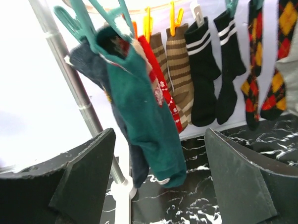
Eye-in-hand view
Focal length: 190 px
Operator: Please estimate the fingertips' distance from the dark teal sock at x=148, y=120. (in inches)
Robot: 2.1 in.
